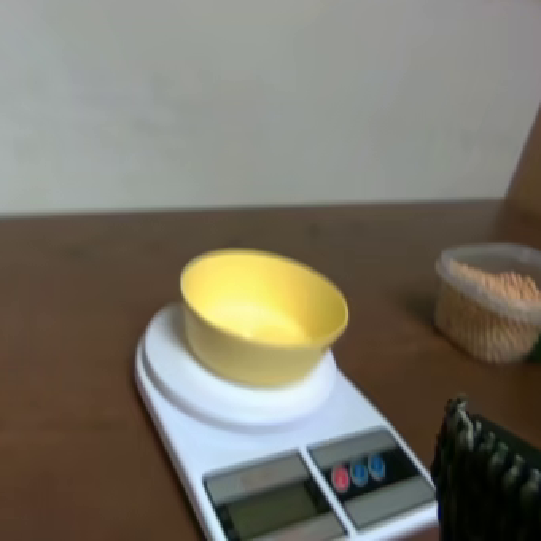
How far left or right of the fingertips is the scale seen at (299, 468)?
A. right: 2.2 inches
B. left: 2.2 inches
A. right: 2.2 inches
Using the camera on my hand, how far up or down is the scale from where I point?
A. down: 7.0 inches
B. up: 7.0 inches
A. down: 7.0 inches
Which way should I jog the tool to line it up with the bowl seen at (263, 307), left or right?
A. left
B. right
B. right
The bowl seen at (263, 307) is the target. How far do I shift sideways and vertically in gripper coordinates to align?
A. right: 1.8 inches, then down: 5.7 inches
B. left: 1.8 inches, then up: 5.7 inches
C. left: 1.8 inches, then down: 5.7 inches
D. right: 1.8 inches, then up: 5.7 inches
A. right: 1.8 inches, then down: 5.7 inches
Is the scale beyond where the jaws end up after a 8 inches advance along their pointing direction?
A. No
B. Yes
A. No
